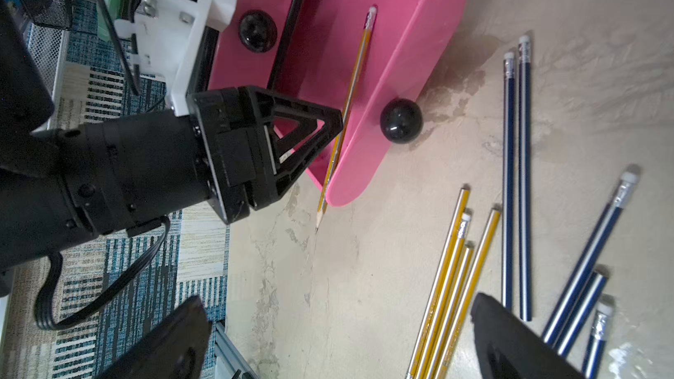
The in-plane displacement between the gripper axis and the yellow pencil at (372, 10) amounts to 1 inch to the right and 3 inches up.
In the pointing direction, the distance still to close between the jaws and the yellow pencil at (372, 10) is 8 inches.
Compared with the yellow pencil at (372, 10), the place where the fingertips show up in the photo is lower.
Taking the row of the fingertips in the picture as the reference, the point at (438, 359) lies below it.
